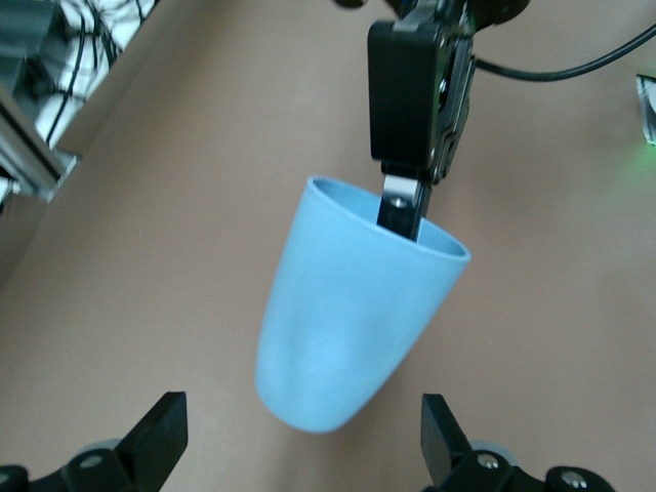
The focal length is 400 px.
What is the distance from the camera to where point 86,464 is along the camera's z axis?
10.2 cm

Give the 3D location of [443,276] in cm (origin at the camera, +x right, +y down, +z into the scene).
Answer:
(6.1, 1.4, 21.7)

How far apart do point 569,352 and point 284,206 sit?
1.403ft

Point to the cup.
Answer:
(350, 327)

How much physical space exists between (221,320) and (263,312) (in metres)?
0.05

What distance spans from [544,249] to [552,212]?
0.237ft

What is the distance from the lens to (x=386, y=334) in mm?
227

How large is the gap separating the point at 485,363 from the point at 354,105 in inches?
17.12

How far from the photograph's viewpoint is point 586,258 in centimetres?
59.1

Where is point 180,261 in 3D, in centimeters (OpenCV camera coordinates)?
(-18.5, 1.4, 48.9)

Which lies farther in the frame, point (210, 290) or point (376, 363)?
point (210, 290)

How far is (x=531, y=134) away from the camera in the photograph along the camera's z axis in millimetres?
680

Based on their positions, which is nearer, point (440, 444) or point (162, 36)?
point (440, 444)

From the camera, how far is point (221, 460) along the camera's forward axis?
40.8cm

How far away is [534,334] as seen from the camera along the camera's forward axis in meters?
0.53

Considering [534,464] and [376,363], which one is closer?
[376,363]

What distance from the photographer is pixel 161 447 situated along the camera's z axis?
12.8cm

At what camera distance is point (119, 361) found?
0.43 m
